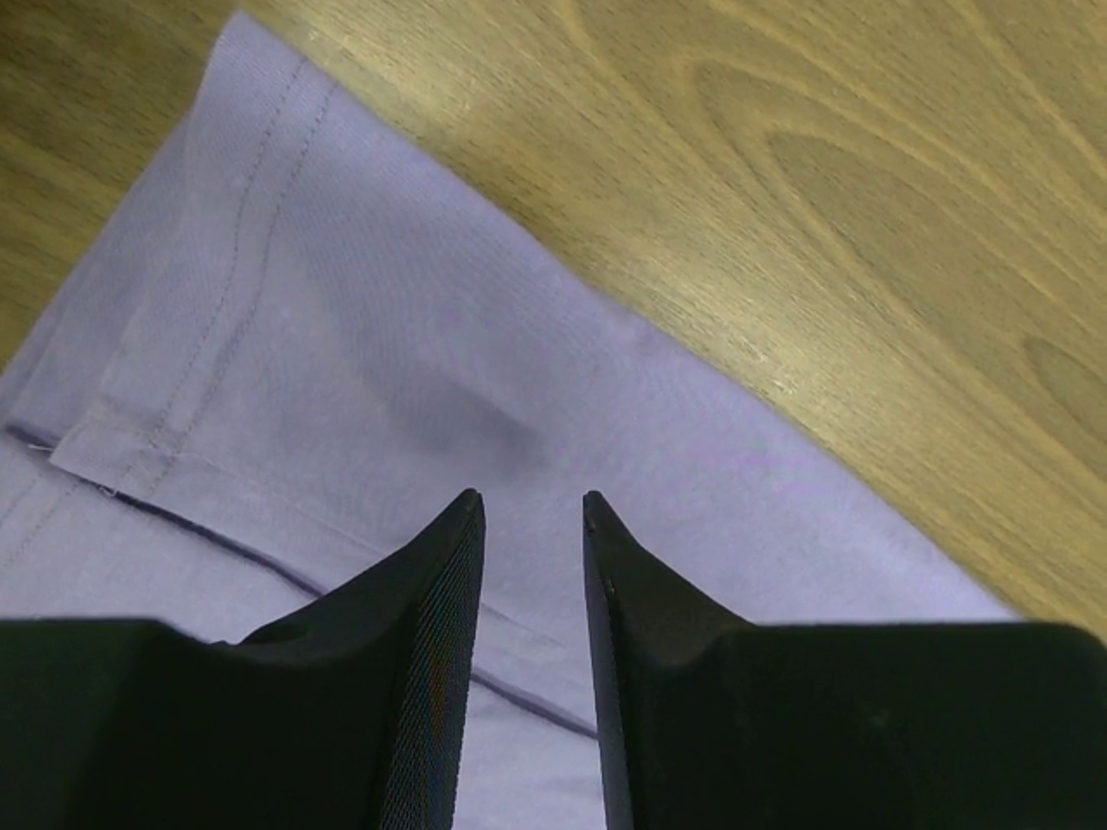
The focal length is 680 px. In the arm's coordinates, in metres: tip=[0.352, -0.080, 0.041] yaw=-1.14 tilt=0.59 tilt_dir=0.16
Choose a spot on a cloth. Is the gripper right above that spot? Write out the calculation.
Cloth: pixel (305, 341)
Where the gripper would land: (515, 465)
Offset right in the image ~ -0.048 m
Offset up in the image ~ 0.034 m
Image right, in the arm's axes = (cos(yaw), sin(yaw)) = (cos(-1.14), sin(-1.14)) = (0.418, -0.909)
Image up, in the arm's axes = (-sin(yaw), cos(yaw)) = (0.909, 0.418)
Move = offset right * image right + offset up * image up = -0.048 * (0.418, -0.909) + 0.034 * (0.909, 0.418) = (0.011, 0.058) m
New position = tip + move = (0.352, -0.080) + (0.011, 0.058) = (0.363, -0.022) m
Distance to move = sqrt(0.011**2 + 0.058**2) = 0.059 m
Lined up (within 0.02 m)? 0.059 >= 0.02, so no
